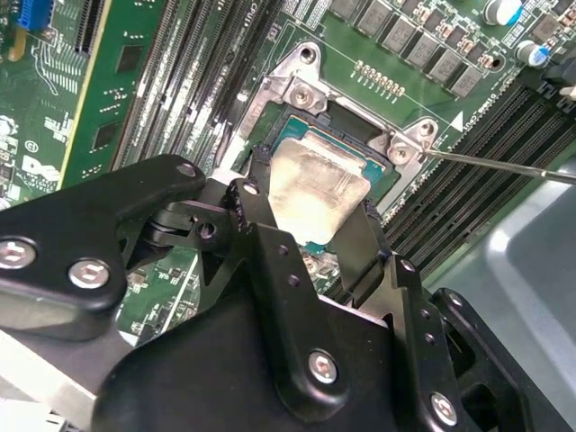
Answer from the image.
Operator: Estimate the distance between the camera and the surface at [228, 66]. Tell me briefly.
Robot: It's roughly 12.9 centimeters from the lens.
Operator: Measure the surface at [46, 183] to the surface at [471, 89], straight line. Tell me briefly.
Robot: Roughly 18.1 centimeters.
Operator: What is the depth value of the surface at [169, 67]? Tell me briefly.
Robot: It's roughly 12.8 centimeters from the lens.
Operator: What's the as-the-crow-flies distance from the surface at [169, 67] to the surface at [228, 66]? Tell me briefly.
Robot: About 2.1 centimeters, straight-line.
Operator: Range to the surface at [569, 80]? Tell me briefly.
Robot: Somewhere near 11.6 centimeters.
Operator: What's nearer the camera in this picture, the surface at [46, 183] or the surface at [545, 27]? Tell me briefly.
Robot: Should be the surface at [545, 27].
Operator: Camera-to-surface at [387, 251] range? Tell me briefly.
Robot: 12.7 centimeters from the camera.
